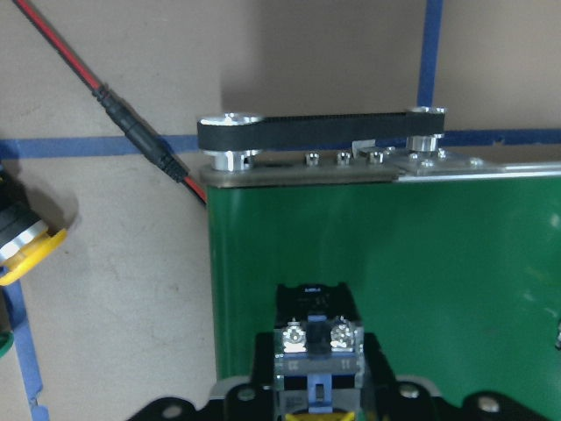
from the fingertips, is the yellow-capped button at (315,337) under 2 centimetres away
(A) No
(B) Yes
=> A
